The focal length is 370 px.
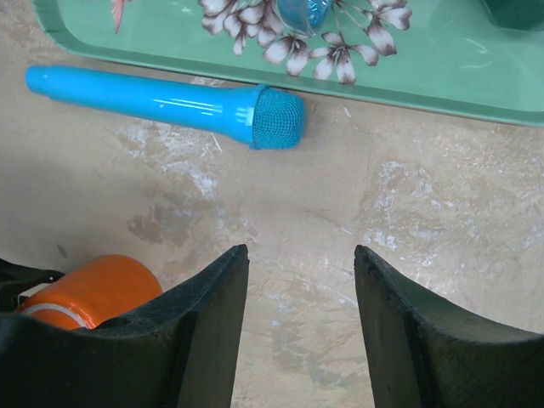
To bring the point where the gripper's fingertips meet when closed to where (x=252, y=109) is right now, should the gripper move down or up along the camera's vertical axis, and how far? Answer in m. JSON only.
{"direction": "up", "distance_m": 0.095}

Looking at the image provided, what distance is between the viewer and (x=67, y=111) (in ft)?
1.15

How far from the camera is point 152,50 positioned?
1.044ft

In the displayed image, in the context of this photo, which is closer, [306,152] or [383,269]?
[383,269]

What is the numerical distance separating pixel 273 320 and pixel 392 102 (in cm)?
21.9

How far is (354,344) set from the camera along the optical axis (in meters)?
0.33

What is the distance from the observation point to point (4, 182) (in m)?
0.38

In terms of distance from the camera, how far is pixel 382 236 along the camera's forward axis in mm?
309

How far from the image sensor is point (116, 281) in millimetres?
328

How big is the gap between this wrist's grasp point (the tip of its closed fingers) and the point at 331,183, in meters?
0.17

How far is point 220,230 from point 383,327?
25.7cm

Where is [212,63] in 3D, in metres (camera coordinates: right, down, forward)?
(-0.048, -0.115, 0.309)

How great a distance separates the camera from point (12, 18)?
1.129 feet

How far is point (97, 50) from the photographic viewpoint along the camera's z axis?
0.33m

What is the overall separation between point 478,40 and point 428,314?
0.27 m

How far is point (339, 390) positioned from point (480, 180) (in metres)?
0.23

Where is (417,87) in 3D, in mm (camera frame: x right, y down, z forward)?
(113, -91, 277)

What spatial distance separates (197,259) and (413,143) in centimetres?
21.8

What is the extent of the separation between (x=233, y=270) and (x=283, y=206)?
0.21 metres

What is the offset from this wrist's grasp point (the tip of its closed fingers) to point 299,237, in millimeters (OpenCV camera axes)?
(14, 1, 178)

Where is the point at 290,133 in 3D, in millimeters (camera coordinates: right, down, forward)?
(14, -52, 272)

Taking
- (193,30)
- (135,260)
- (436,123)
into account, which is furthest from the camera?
(135,260)

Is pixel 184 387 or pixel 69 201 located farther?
pixel 69 201

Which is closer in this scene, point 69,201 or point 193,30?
point 193,30

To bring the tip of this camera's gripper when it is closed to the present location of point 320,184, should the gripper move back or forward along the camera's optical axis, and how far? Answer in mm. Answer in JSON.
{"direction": "forward", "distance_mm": 165}

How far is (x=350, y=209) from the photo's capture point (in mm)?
311

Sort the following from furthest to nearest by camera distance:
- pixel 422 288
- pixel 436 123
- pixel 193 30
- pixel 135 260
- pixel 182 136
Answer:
pixel 135 260 → pixel 182 136 → pixel 193 30 → pixel 436 123 → pixel 422 288
